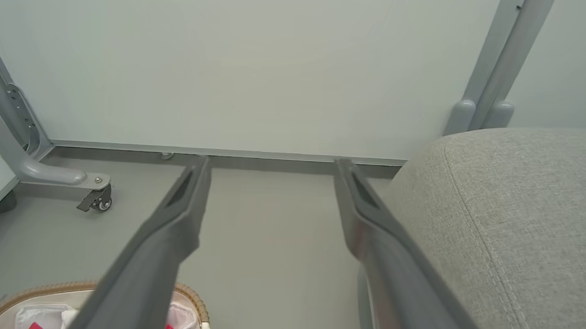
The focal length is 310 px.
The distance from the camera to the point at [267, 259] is 0.597 metres.
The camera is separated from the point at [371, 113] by 0.628 metres.
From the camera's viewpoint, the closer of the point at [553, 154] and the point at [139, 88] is the point at [553, 154].
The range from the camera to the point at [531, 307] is 0.216 metres.
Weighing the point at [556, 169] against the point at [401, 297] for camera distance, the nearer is the point at [401, 297].
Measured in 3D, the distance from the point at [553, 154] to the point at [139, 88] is 0.654 metres.
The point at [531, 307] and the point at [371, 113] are 0.456 metres apart.
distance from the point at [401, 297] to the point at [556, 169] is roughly 0.305 metres
